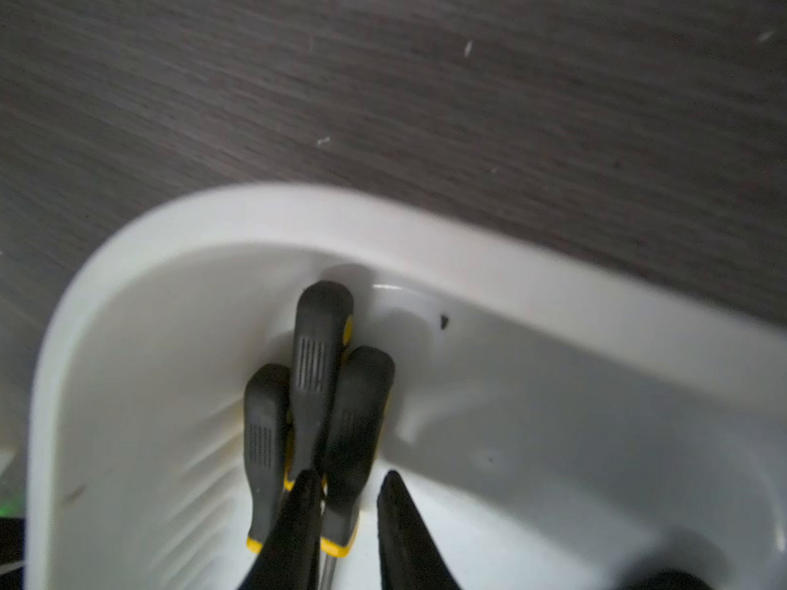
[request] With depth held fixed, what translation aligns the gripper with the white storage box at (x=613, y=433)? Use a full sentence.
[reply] Depth aside, aligning with the white storage box at (x=613, y=433) needs a move of 2.5 inches to the right and 0.9 inches up.
